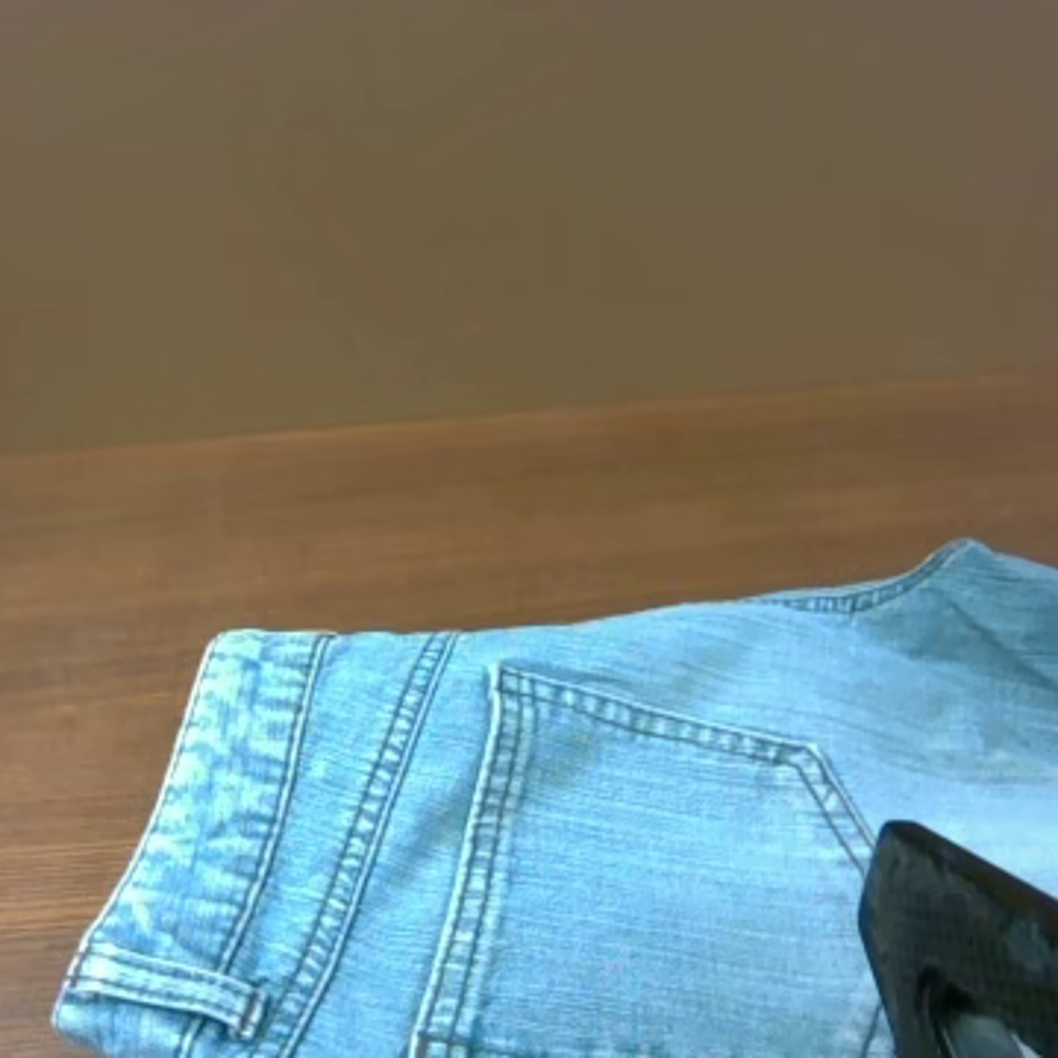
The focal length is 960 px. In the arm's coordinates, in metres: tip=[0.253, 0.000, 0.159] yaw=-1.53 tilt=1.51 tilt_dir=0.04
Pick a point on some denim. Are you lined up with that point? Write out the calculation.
Denim: pixel (509, 839)
Going straight down, the gripper lands: below the picture
Error right in the picture: about 0.021 m
Error up in the picture: about 0.138 m
Picture right, in the arm's axes = (cos(yaw), sin(yaw)) = (cos(-1.53), sin(-1.53)) = (0.041, -0.999)
Picture up, in the arm's axes = (-sin(yaw), cos(yaw)) = (0.999, 0.041)
Move = error right * picture right + error up * picture up = 0.021 * (0.041, -0.999) + 0.138 * (0.999, 0.041) = (0.139, -0.015) m
Target = tip + move = (0.253, 0.000) + (0.139, -0.015) = (0.392, -0.015) m
Length of the move = sqrt(0.139^2 + (-0.015)^2) = 0.140 m
Lined up (within 0.02 m)? 0.140 >= 0.02, so no
